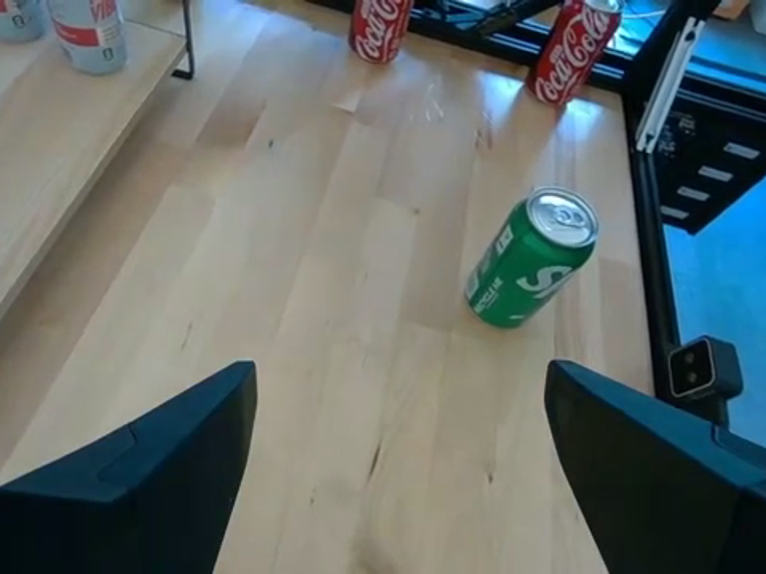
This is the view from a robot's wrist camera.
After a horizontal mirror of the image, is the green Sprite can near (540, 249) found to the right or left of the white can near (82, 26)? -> left
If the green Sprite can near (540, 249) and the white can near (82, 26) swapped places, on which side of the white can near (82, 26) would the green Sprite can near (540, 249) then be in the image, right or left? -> left
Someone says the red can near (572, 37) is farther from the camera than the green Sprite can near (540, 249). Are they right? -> yes
